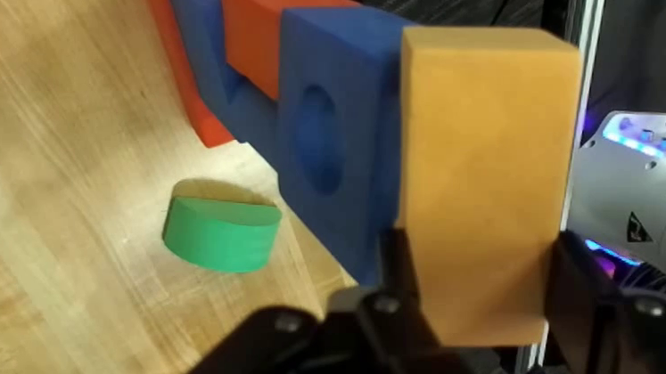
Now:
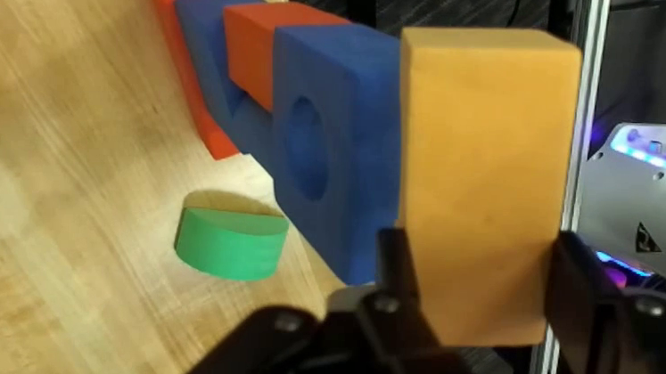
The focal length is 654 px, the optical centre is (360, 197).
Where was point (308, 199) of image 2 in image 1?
[320, 193]
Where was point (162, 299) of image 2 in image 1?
[150, 291]
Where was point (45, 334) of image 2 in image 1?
[26, 327]
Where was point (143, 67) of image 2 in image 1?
[130, 49]
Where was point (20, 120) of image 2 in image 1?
[0, 104]
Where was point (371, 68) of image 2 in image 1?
[390, 54]
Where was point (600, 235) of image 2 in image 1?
[591, 224]
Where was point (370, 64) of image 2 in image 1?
[389, 50]
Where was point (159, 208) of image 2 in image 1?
[147, 198]
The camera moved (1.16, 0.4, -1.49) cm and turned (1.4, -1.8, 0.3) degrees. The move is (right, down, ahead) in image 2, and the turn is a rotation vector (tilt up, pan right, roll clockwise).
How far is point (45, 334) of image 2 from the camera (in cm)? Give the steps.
Same point in image 1: (26, 327)
Lens distortion: small
With the camera's turn undone = (26, 327) rotated by (-1.4, 1.8, -0.3) degrees = (51, 343)
Shift in y = 343 - 334 = 9 px, too small to triangulate
Depth ≈ 47.3 cm
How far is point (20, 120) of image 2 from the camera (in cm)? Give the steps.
Same point in image 1: (0, 104)
Lens distortion: small
With the camera's turn undone = (0, 104) rotated by (-1.4, 1.8, -0.3) degrees = (27, 123)
Shift in x = 27 - 20 = 7 px, too small to triangulate
Depth ≈ 41.2 cm
